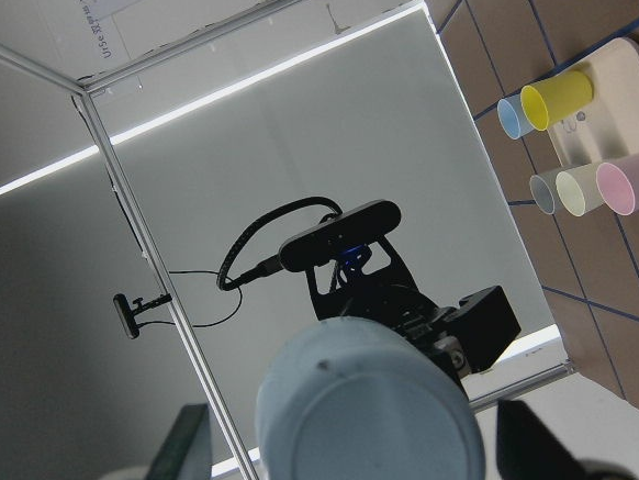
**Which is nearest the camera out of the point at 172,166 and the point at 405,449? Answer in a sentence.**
The closer one is the point at 405,449.

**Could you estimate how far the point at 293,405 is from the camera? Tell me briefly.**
0.6 ft from the camera.

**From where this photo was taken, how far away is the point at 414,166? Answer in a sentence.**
It's roughly 7.9 ft from the lens.

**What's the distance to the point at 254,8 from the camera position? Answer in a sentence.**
It's roughly 4.4 ft from the lens.

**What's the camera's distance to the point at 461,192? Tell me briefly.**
About 7.9 ft from the camera.

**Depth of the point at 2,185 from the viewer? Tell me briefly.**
7.9 ft, roughly.

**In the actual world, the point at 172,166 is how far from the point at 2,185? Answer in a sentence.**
I'd say 2.7 ft.

